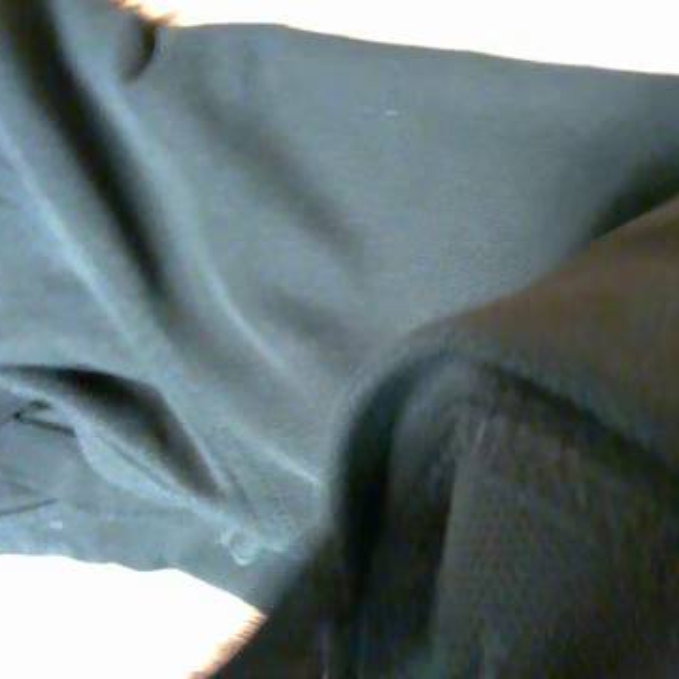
Q1. Q: fingertip offset to the grey garment near (180, 217) in gripper frame? In inches, please. A rough figure will do.
A1. Left: 2 in, up: 1 in, forward: 4 in.

